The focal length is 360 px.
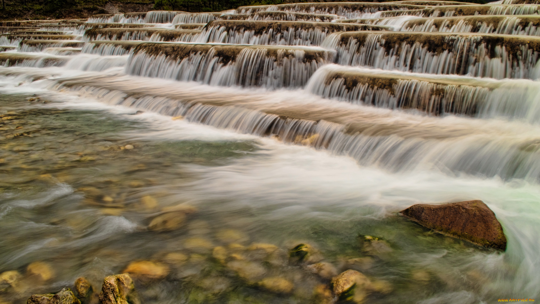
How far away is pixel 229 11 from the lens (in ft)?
69.8

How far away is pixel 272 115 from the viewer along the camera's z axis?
562 cm

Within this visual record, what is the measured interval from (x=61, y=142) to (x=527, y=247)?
17.7ft

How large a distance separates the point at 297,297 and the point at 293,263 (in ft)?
1.08

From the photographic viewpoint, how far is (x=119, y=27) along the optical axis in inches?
648

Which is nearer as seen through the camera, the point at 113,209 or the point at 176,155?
the point at 113,209

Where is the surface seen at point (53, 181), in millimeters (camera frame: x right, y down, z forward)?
(-2240, 306, 3764)

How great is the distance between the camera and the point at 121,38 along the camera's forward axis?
14.5 meters

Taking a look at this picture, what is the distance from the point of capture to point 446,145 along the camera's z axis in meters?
4.22

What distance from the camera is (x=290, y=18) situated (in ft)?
45.5

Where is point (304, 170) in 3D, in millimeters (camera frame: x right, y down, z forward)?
(406, 221, 4301)

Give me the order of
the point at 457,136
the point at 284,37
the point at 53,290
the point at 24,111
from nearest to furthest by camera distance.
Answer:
the point at 53,290
the point at 457,136
the point at 24,111
the point at 284,37

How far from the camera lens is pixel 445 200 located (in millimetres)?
3428

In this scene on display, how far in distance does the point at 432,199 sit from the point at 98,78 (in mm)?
9101

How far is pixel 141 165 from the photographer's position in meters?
4.31

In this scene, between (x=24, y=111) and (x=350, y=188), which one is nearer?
(x=350, y=188)

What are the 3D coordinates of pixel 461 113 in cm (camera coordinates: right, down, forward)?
(273, -55, 520)

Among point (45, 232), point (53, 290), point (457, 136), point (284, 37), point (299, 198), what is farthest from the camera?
point (284, 37)

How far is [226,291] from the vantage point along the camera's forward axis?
2268 mm

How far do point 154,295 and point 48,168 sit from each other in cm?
270

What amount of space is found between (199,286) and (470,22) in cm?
905

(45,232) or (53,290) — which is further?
(45,232)

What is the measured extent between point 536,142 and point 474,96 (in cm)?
147
